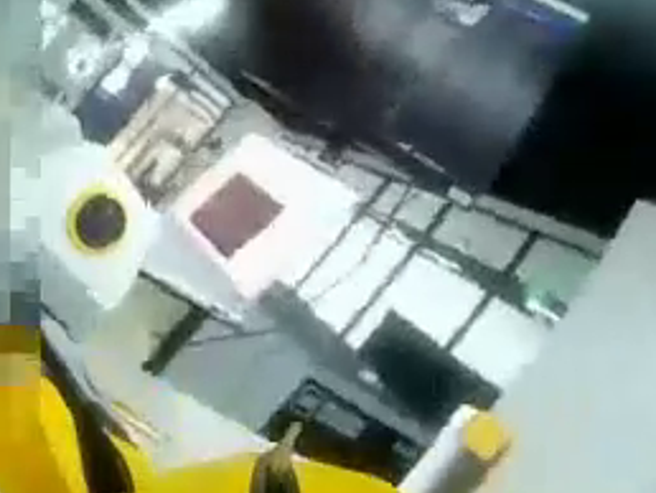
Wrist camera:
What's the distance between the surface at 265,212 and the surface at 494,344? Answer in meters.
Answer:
Approximately 3.07m.
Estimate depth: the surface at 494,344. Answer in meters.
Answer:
Looks like 3.54m.
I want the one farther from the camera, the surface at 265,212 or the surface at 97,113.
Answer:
The surface at 97,113 is more distant.
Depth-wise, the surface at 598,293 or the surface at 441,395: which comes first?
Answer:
That would be the surface at 598,293.
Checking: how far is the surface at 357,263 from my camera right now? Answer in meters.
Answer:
Looks like 4.74m.
